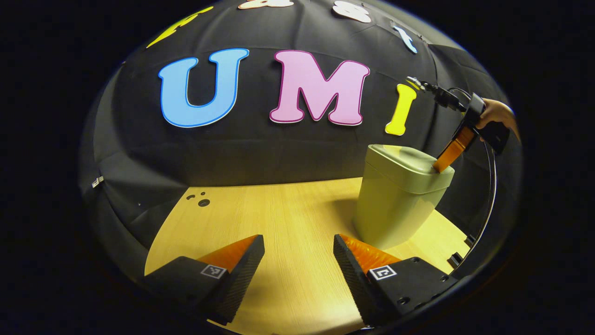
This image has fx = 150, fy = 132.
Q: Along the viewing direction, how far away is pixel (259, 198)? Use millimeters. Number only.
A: 562
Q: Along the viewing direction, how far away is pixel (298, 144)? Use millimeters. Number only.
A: 538
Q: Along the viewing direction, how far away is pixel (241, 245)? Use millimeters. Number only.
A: 113
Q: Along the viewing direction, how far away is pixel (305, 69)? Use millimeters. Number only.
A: 376
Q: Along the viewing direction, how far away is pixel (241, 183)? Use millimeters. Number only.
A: 594
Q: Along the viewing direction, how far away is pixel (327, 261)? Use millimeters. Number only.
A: 312
